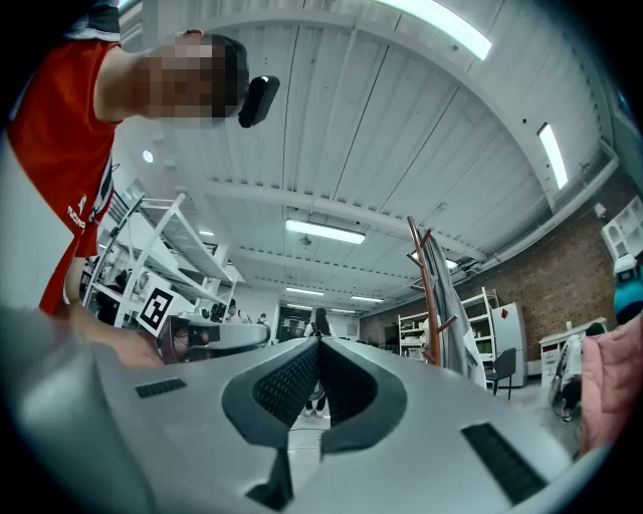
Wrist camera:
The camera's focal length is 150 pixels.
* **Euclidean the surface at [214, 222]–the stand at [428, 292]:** 317 centimetres
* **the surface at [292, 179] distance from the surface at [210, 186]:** 124 centimetres
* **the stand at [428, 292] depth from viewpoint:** 52 centimetres
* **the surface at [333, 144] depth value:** 139 centimetres
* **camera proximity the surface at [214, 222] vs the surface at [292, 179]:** The surface at [292, 179]
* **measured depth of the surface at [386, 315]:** 519 centimetres
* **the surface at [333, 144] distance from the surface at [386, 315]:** 556 centimetres
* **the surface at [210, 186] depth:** 179 centimetres
